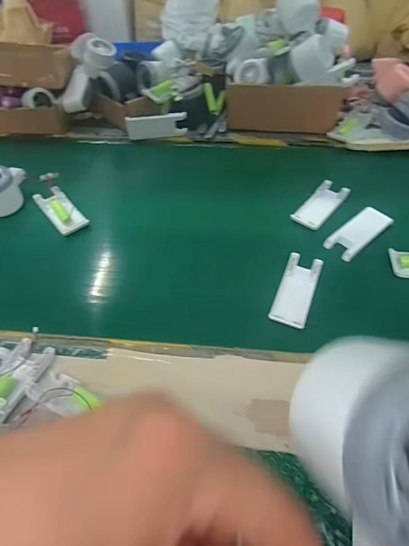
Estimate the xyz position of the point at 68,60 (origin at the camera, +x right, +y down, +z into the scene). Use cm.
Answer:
(-25.9, -40.5, 69.4)

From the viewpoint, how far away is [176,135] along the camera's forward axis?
0.67 m

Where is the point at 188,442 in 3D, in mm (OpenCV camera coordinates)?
(-4, 45, 96)

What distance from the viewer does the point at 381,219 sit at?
0.51 m

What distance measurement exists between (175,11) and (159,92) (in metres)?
2.20

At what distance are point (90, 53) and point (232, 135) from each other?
0.957ft

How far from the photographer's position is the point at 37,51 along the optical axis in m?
0.64

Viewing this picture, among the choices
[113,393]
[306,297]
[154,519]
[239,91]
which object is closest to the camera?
[154,519]

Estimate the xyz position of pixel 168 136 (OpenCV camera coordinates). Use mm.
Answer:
(-66, -251, 670)

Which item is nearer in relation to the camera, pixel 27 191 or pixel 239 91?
pixel 27 191

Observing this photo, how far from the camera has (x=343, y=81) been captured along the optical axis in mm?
596

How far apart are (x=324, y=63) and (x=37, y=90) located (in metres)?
0.50

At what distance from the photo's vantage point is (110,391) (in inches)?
13.60

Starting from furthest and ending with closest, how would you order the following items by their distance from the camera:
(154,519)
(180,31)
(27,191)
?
(180,31) > (27,191) > (154,519)

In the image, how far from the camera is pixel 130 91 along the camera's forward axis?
678 mm

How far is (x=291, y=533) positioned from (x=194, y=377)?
25.9 centimetres

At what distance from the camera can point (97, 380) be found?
13.91 inches

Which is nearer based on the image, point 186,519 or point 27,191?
point 186,519

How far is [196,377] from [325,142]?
19.63 inches

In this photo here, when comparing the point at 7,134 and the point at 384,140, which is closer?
the point at 384,140

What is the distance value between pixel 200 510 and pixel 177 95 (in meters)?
0.67

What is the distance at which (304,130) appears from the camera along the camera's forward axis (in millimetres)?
655

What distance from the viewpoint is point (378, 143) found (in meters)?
0.64
